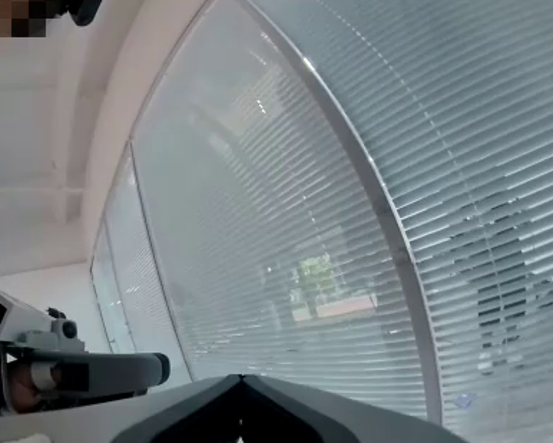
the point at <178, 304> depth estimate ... 93.5 centimeters
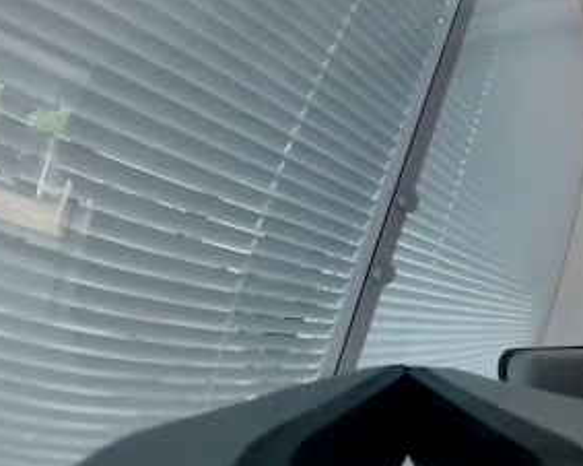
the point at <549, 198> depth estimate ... 74.0 centimeters
